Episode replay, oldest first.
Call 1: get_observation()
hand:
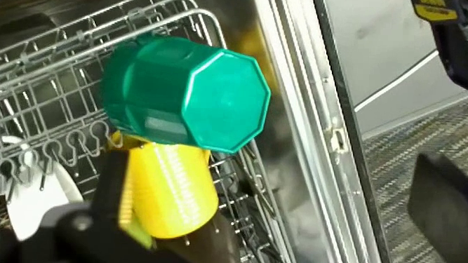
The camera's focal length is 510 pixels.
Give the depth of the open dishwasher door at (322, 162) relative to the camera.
about 639 millimetres

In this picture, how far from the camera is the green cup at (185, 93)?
about 313 millimetres

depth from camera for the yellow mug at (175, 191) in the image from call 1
about 470 millimetres

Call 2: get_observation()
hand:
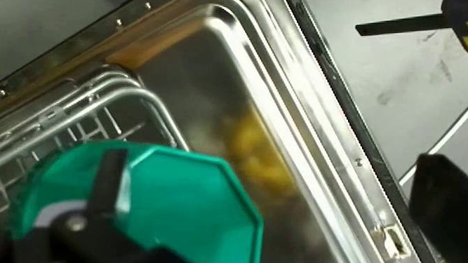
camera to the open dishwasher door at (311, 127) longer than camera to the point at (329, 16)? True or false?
false

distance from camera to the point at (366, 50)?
about 1095 millimetres

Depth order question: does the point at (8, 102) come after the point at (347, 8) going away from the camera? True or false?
false

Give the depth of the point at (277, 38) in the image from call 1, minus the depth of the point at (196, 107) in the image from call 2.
117 millimetres

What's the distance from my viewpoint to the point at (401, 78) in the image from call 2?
about 1125 millimetres

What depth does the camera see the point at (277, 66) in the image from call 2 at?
about 416 millimetres

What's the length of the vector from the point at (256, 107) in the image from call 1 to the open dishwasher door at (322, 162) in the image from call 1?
about 323 millimetres

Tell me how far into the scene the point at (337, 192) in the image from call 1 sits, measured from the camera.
about 663 millimetres

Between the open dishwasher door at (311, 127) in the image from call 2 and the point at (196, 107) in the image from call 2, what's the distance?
about 99 millimetres

